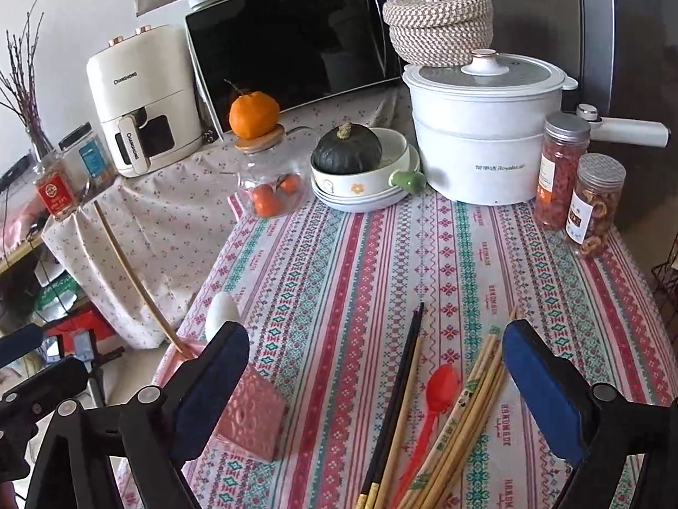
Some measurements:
estimated width of the green squash at (349,147):
9.8 cm.
farthest of the red spoon at (443,387) and the basket at (436,27):
The basket.
